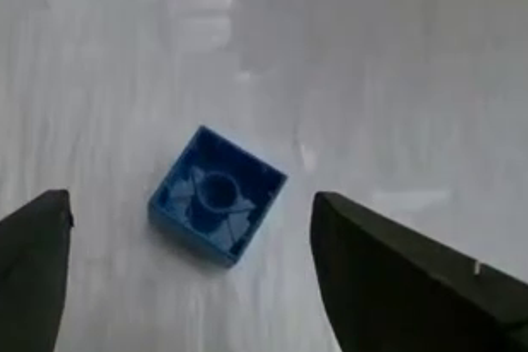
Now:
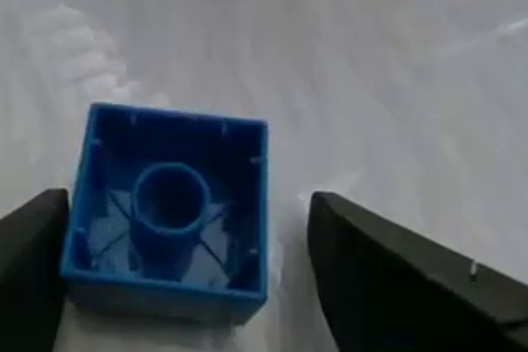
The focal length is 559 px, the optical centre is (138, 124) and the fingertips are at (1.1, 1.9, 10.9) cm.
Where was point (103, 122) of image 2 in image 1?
[202, 137]
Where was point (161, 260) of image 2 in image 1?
[202, 220]
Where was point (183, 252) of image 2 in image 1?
[215, 221]
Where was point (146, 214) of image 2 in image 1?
[202, 194]
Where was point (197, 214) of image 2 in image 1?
[228, 205]
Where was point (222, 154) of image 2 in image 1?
[258, 182]
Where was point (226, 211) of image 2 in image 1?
[251, 209]
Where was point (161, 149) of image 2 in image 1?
[226, 164]
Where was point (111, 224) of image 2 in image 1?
[187, 186]
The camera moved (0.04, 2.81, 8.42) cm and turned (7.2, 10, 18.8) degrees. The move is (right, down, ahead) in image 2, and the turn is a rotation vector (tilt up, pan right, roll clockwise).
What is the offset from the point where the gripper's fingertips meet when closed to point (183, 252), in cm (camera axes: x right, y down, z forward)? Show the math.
Same point in image 1: (215, 221)
Lens distortion: small
Without the rotation = (215, 221) rotated by (-7.2, -10, -18.8) degrees = (158, 278)
Disparity in y = 278 - 252 = 26 px
Pixels from centre = 278 - 124 = 154 px
Depth = (focal length * move down - pixels from centre * move ahead) / disparity = (559 * 2.81 - 154 * 8.42) / 26 = (1570.79 - 1296.68) / 26 = 274.11 / 26 = 10.5 cm
Right of the camera = (x - centre x) * depth / focal length = (183 - 138) * 10.5 / 559 = 0.8 cm
Down from the camera = (y - centre y) * depth / focal length = (252 - 124) * 10.5 / 559 = 2.4 cm
From the fingertips = (right, down, depth) - fingertips = (0.8, 2.4, 10.5) - (1.1, 1.9, 10.9) = (-0.3, 0.5, -0.4) cm
Between the fingers? yes
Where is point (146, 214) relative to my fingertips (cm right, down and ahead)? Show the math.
Same point in image 1: (202, 194)
Lens distortion: small
Without the rotation = (202, 194) rotated by (-7.2, -10, -18.8) degrees = (137, 256)
Disparity in y = 256 - 214 = 42 px
Pixels from centre = 256 - 124 = 132 px
Depth = (focal length * move down - pixels from centre * move ahead) / disparity = (559 * 2.81 - 132 * 8.42) / 42 = (1570.79 - 1111.44) / 42 = 459.35 / 42 = 10.9 cm
Right of the camera = (x - centre x) * depth / focal length = (146 - 138) * 10.9 / 559 = 0.2 cm
Down from the camera = (y - centre y) * depth / focal length = (214 - 124) * 10.9 / 559 = 1.8 cm
From the fingertips = (right, down, depth) - fingertips = (0.2, 1.8, 10.9) - (1.1, 1.9, 10.9) = (-0.9, -0.1, 0.0) cm
Between the fingers? yes
